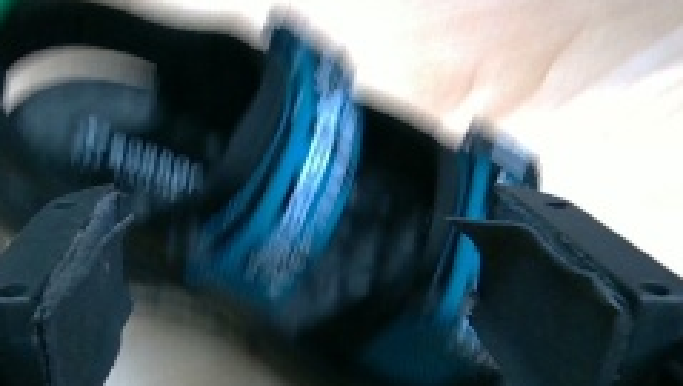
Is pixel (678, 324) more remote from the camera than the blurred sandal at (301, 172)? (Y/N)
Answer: N
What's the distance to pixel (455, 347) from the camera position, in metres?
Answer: 0.145 m
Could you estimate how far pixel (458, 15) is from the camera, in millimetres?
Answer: 280 mm
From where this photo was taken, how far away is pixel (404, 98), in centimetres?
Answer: 24.6 cm
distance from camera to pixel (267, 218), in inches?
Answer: 5.5 in
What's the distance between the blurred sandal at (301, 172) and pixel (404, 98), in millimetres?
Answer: 113 mm
